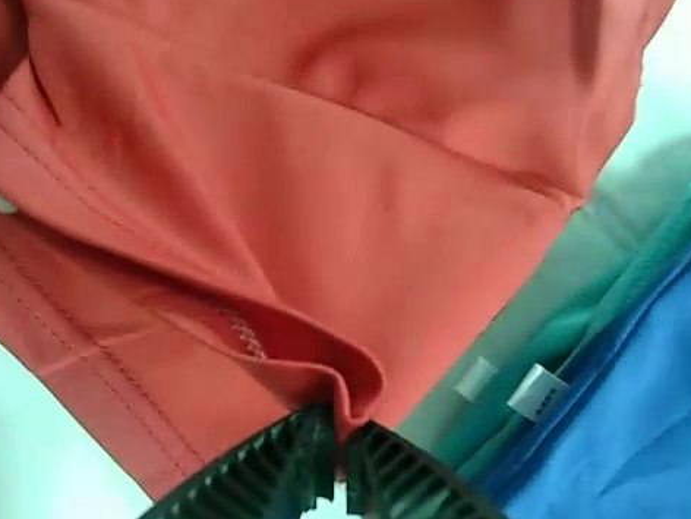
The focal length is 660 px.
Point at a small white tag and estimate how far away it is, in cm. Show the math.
Pixel: (540, 387)
Opposite edges: (521, 415), (552, 374)
Size in pixels = √((552 - 521)² + (415 - 374)²) = 51 px
Real size ≈ 1.3 cm
Distance = focal length · real size / size in pixels = 660 · 1.3 / 51 = 16.8 cm
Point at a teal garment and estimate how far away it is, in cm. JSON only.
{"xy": [485, 428], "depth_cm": 18.6}
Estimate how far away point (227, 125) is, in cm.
16.1
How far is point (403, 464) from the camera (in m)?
0.12
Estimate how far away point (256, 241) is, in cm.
16.2
